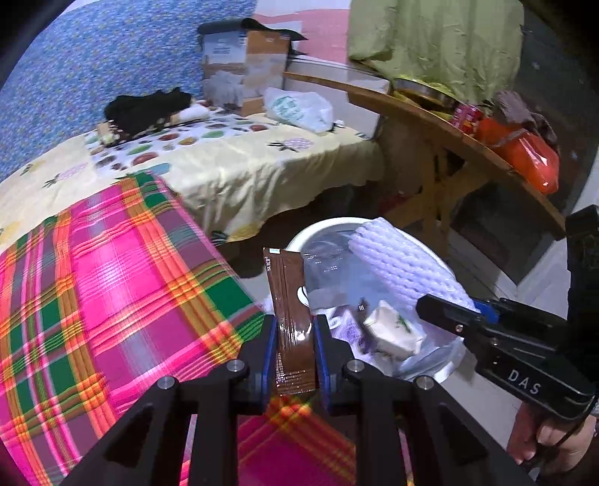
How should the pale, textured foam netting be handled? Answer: It should be gripped gently, as it is soft and may tear or compress easily.
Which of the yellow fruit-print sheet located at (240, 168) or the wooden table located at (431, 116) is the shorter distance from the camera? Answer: The wooden table.
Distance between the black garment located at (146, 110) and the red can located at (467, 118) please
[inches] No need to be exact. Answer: Around 43 inches.
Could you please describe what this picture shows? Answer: The picture shows a gripper holding a small brown packet above a lined waste bin in a room with a bed, a plaid cloth and a wooden table.
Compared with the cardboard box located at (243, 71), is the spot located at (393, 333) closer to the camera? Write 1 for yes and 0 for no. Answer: 1
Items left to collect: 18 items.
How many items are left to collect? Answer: There are 18 items left to collect.
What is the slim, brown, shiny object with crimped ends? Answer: It is a brown packet resembling a single-serve sachet.
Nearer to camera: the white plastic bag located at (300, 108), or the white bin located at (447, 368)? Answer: The white bin.
